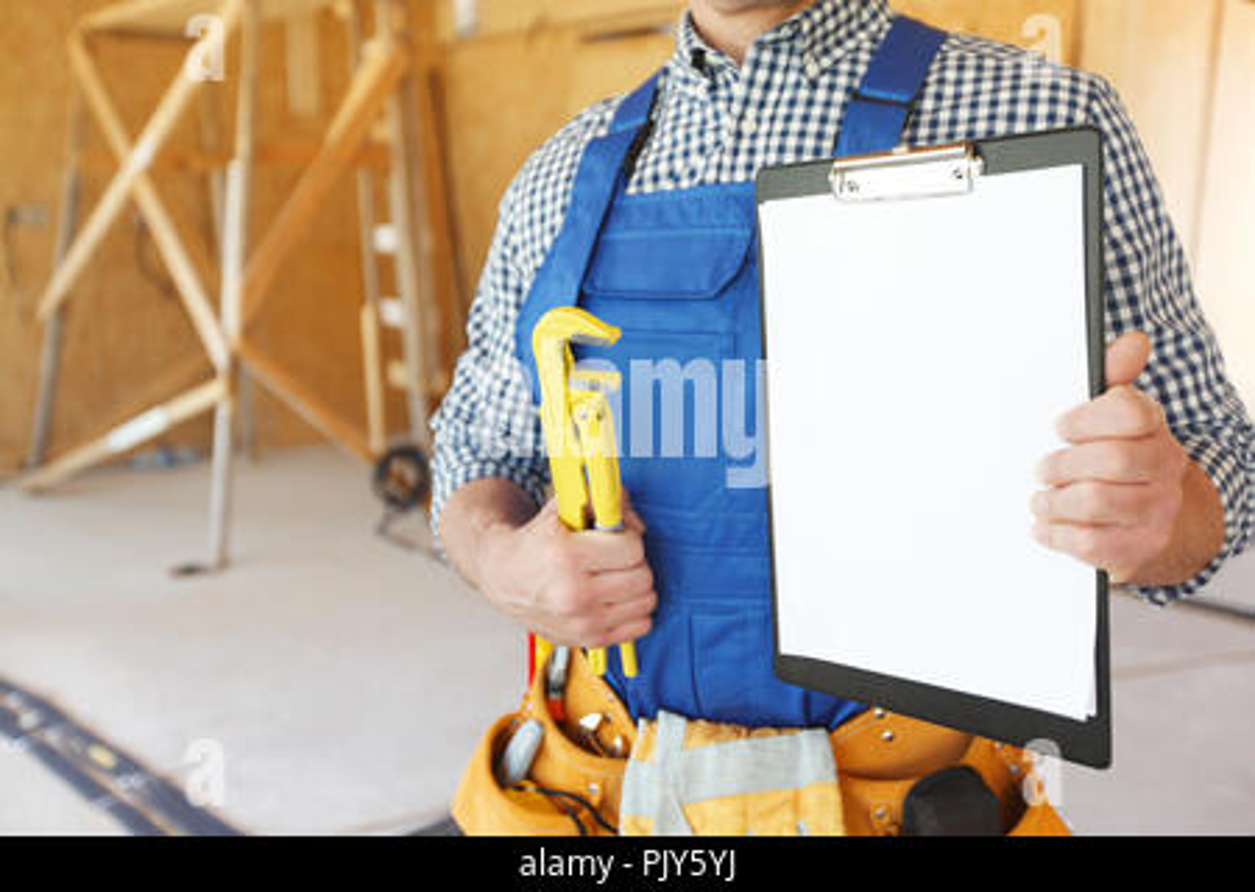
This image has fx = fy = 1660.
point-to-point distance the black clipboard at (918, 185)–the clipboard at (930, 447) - 14.3 centimeters
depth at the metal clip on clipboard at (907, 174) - 89.1 centimeters
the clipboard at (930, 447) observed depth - 91.5 centimeters
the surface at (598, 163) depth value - 127.0 centimeters
